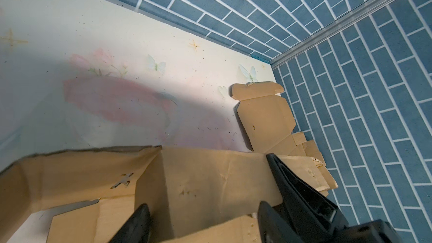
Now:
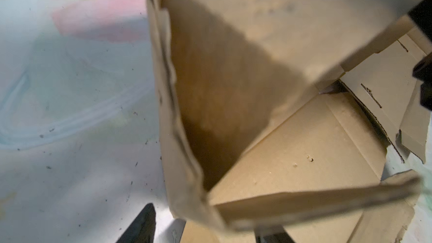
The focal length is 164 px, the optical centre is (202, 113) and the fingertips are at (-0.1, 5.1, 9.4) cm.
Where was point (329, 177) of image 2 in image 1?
out of view
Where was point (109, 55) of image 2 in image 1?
[100, 131]
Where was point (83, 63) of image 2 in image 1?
[75, 132]
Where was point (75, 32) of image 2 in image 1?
[78, 102]
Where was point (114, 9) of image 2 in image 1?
[118, 91]
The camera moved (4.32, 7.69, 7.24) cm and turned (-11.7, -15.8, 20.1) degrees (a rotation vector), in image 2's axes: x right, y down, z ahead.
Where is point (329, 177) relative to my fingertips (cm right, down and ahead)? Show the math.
In image 1: out of view, so can't triangulate
Estimated depth ≈ 23.0 cm
Right of the camera ≈ 17.8 cm
Down from the camera ≈ 8.2 cm
Offset = (right, down, depth) − fingertips = (17.8, 8.2, 23.0) − (-0.1, 5.1, 9.4) = (17.9, 3.1, 13.6) cm
Between the fingers? no
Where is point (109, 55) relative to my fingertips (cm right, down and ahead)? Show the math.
In image 1: (100, 131)
Lens distortion: small, but non-square pixels can throw off triangulation
Estimated depth ≈ 20.4 cm
Right of the camera ≈ -11.5 cm
Down from the camera ≈ -6.8 cm
Offset = (right, down, depth) − fingertips = (-11.5, -6.8, 20.4) − (-0.1, 5.1, 9.4) = (-11.4, -11.9, 11.0) cm
Between the fingers? no
